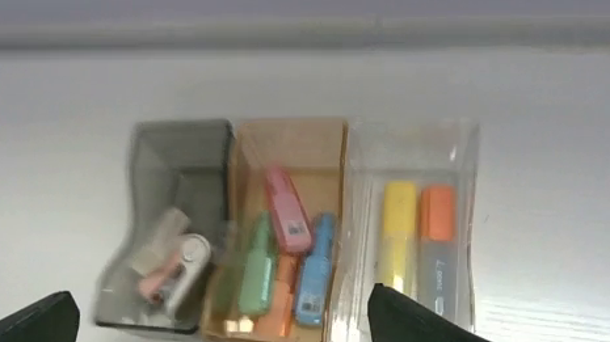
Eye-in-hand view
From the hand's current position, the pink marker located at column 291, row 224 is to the right.
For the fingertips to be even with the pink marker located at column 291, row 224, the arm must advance 17.7 cm.
